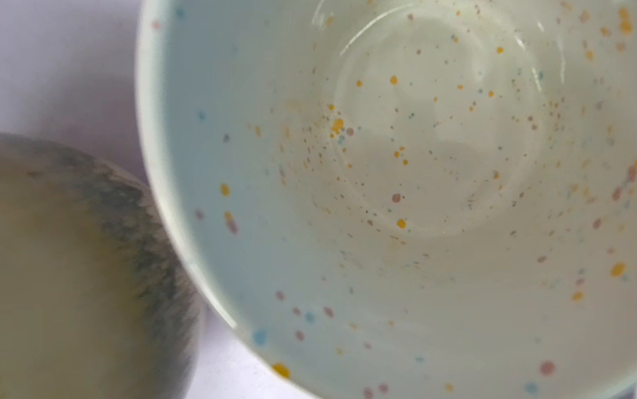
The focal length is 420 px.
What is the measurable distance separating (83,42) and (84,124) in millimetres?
27

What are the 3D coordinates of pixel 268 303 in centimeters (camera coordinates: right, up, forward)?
(-0.7, -1.5, 7.0)

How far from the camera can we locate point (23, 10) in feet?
0.559

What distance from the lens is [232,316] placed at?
0.064 m

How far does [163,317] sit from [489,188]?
0.102 metres

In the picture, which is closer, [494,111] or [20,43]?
[494,111]

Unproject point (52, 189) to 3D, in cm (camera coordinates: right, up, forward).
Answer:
(-5.9, 0.2, 11.1)

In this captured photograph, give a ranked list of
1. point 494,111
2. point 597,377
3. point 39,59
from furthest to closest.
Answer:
point 39,59
point 494,111
point 597,377

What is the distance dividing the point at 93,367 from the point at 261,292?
0.051 m

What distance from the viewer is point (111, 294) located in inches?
4.18

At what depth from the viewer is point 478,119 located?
131 mm

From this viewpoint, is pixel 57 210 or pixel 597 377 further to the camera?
pixel 57 210

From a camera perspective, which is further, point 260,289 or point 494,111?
point 494,111

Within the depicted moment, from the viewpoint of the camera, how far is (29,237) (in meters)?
0.100

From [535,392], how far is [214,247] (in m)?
0.053

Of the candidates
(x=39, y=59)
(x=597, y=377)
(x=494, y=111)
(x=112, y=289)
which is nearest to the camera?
(x=597, y=377)

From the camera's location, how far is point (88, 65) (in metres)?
0.168

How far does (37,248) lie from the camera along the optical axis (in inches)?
3.91

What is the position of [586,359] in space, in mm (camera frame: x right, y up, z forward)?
(42, -23, 59)

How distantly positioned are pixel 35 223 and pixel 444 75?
0.368 feet

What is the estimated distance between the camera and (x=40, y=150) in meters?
0.123

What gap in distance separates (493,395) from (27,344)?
85 millimetres

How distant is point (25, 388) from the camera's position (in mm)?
89
